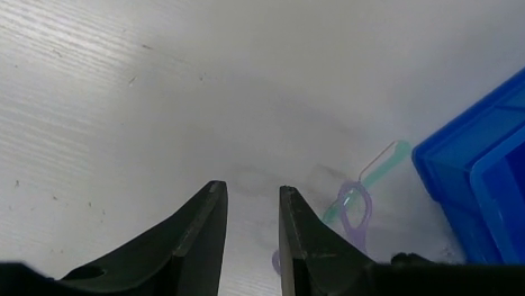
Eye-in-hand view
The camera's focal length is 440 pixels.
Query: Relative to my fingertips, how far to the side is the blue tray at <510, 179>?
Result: Right by 241 mm.
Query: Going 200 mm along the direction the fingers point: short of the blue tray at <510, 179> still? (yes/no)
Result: No.
